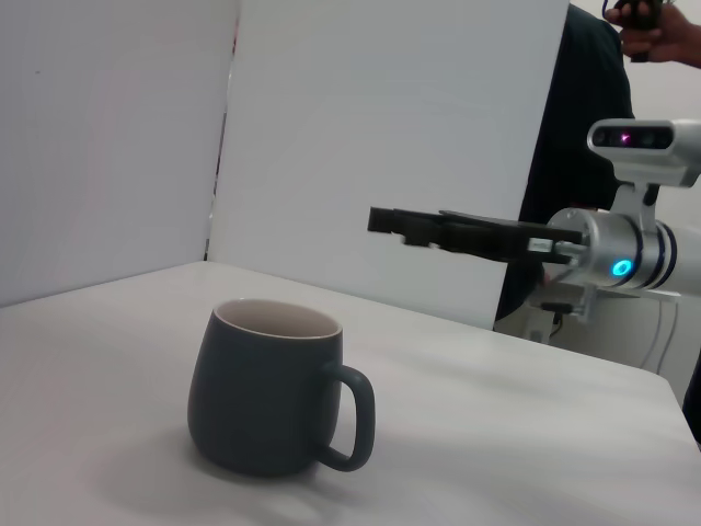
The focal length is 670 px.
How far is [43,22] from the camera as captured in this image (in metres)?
0.58

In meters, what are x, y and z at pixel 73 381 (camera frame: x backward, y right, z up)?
(-0.479, -0.192, -0.083)

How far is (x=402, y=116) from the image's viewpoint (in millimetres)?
841

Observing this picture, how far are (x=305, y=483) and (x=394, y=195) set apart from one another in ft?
1.70

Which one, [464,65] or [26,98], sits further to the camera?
[464,65]

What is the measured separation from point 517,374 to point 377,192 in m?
0.31

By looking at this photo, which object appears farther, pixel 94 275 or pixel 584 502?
pixel 94 275

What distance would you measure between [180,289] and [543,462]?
457mm

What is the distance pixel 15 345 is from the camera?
52.7cm

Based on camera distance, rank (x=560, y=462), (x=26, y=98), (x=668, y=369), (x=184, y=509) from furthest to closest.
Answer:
(x=668, y=369), (x=26, y=98), (x=560, y=462), (x=184, y=509)

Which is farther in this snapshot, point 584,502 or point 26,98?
point 26,98

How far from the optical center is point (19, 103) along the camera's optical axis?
57.6 cm

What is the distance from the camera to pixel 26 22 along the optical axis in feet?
1.84

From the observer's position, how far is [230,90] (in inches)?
35.64

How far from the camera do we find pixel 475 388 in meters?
0.61

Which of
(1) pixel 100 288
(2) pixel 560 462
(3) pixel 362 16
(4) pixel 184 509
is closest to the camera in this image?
(4) pixel 184 509

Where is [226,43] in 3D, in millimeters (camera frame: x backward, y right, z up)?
(-864, -150, 287)

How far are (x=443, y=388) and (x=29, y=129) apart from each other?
1.412 ft

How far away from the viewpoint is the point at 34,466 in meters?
0.37

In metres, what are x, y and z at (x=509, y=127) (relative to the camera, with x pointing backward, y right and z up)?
(-0.806, 0.200, 0.166)

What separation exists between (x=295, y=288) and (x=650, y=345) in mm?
1307

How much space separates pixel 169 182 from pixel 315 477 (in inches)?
19.85

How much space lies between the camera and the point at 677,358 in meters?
1.79
